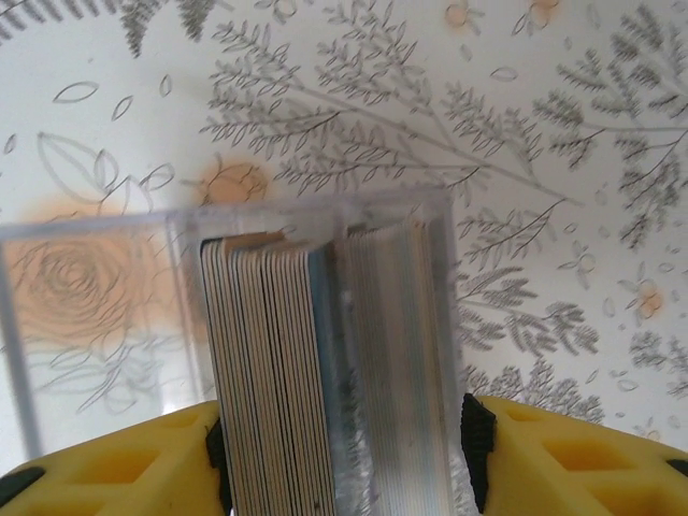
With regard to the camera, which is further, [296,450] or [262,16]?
[262,16]

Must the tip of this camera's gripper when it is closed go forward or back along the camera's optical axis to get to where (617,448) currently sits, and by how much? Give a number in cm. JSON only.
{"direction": "back", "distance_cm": 2.7}

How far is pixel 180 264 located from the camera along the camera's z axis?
0.139 m

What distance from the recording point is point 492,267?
0.170 metres

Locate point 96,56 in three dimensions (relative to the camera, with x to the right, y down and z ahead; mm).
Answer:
(-78, -63, 130)

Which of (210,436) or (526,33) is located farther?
(526,33)

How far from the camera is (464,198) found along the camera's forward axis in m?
0.165

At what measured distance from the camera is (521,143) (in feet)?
0.559

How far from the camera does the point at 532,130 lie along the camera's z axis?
0.562 feet

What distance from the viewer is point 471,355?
0.170m

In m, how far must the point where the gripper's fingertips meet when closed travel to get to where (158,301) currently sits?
0.081

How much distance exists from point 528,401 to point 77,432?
0.170 meters

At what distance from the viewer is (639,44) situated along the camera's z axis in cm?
18.3

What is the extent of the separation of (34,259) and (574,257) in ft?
0.662

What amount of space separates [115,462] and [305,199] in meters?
0.100

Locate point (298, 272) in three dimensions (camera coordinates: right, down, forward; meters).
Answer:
(-0.009, 0.003, 0.077)

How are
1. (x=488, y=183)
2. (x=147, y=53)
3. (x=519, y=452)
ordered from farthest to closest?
(x=488, y=183) → (x=147, y=53) → (x=519, y=452)

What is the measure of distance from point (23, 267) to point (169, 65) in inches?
3.08

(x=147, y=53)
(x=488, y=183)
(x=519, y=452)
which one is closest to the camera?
(x=519, y=452)

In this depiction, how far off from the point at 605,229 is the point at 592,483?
0.155 meters

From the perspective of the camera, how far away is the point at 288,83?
0.145 meters

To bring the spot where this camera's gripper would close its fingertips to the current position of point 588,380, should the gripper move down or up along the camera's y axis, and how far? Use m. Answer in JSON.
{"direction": "down", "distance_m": 0.019}

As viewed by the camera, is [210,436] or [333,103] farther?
[333,103]

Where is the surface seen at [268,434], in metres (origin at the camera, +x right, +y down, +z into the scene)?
(-0.015, 0.034, 0.080)

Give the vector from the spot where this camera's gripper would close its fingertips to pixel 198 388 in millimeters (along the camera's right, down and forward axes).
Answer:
(-52, 9, 50)

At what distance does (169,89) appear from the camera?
0.136 m
